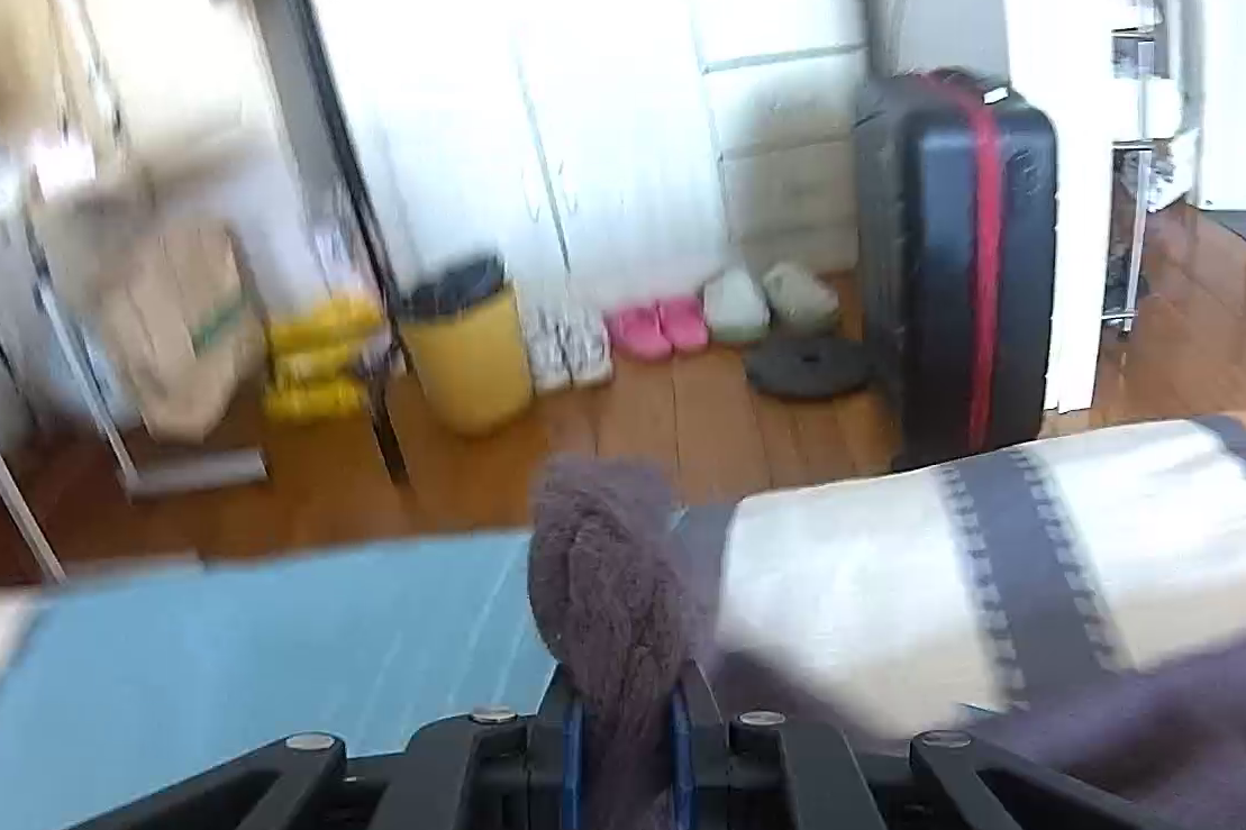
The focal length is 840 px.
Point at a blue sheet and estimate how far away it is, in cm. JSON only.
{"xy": [151, 680], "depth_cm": 46.3}
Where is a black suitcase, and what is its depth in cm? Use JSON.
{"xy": [956, 244], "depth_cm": 94.1}
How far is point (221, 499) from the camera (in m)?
1.51
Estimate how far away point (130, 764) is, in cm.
40.7
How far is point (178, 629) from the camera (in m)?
0.50
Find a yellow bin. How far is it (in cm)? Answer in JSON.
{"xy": [469, 361], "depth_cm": 145.5}
